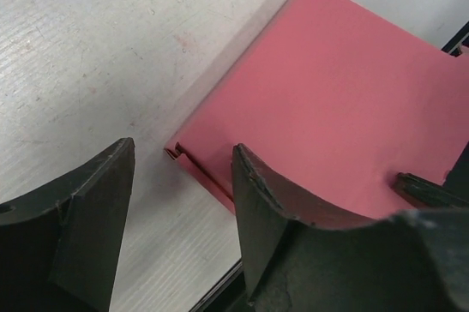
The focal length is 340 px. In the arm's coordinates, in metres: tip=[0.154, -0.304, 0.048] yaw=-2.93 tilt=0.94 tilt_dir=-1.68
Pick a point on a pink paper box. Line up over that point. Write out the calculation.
Pink paper box: pixel (342, 99)
Going straight down, the gripper lands at: (159, 141)
Gap right in the image ≈ 0.087 m
Gap up in the image ≈ 0.023 m
Image right, in the arm's axes = (cos(yaw), sin(yaw)) = (cos(-2.93), sin(-2.93)) = (-0.978, -0.210)
Image up, in the arm's axes = (-sin(yaw), cos(yaw)) = (0.210, -0.978)
Move = gap right * image right + gap up * image up = 0.087 * (-0.978, -0.210) + 0.023 * (0.210, -0.978) = (-0.080, -0.041) m
Target = tip + move = (0.154, -0.304) + (-0.080, -0.041) = (0.074, -0.345) m
Length of the move = sqrt((-0.080)^2 + (-0.041)^2) = 0.090 m
Already lined up (within 0.02 m)? 0.090 >= 0.02, so no
